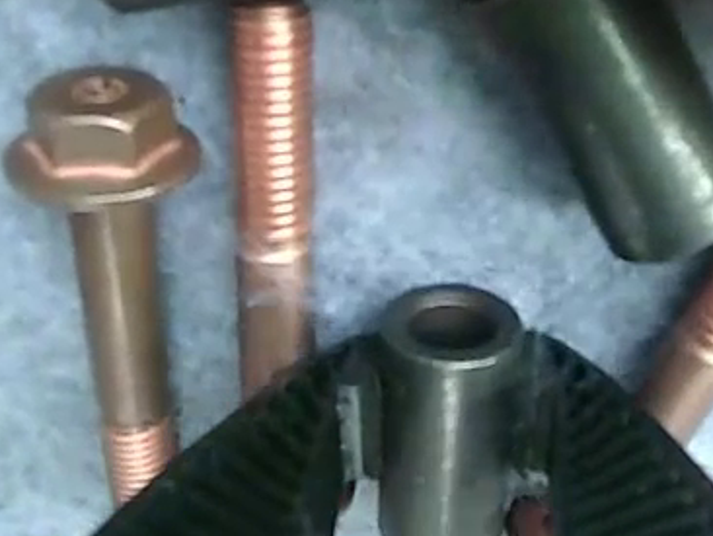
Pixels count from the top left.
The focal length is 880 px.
As for the dark sleeve @ (443, 462) and the spot at pixel (542, 104), the farther away is the dark sleeve @ (443, 462).
From the spot at pixel (53, 36) to the dark sleeve @ (443, 462) it is 6.8 cm.
In this image, the depth of the spot at pixel (143, 203) is roughly 10.4 cm.
The 3D distance between the spot at pixel (365, 221) and the spot at pixel (616, 357) comes to 3.9 cm.
The spot at pixel (53, 36) is at a depth of 10.4 cm.
The range from the camera to the spot at pixel (160, 318) is 11.7 cm.
From where the picture was taken, the spot at pixel (221, 400) is about 13.0 cm away.
